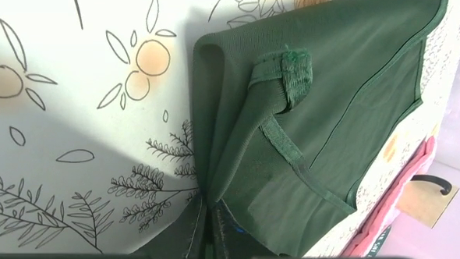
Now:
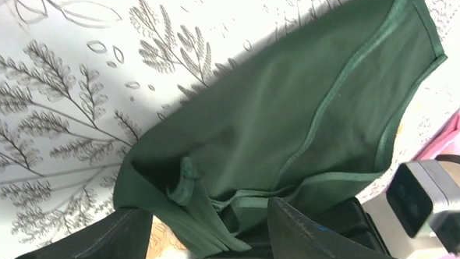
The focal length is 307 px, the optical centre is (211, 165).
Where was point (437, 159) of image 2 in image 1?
[412, 179]
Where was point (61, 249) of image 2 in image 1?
on the gripper
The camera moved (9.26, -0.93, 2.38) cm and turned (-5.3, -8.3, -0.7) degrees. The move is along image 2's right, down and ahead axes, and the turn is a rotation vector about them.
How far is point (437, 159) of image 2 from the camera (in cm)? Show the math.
Match in image 1: (412, 179)
Lens distortion: small
With the camera's turn undone = (412, 179) rotated by (5.3, 8.3, 0.7) degrees = (483, 154)
Parallax in x = 483 - 437 = 46 px
Pixels from centre = 483 - 211 = 272 px
Depth = (focal length * move right - pixels from centre * move ahead) / parallax = (307 * 9.26 - 272 * 2.38) / 46 = (2842.82 - 647.36) / 46 = 2195.46 / 46 = 47.7 cm
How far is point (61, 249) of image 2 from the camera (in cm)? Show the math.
Match in image 1: it moves with the camera, so can't triangulate
Depth by eye ≈ 8.3 cm
